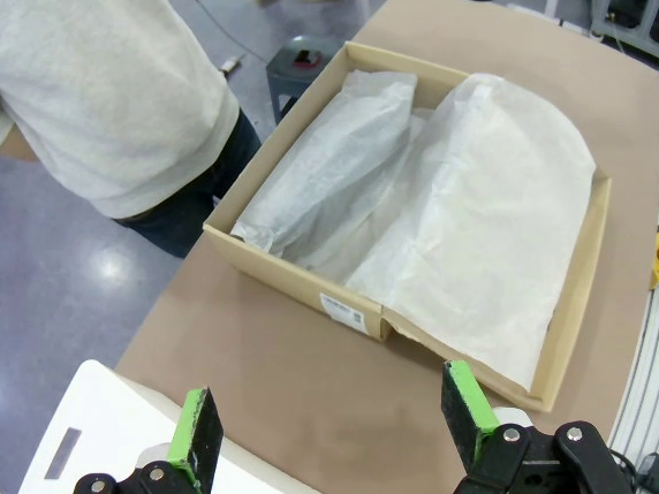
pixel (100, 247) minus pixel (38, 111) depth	124 centimetres
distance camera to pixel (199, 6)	236 centimetres
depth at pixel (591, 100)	59 centimetres
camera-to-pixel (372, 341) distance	47 centimetres
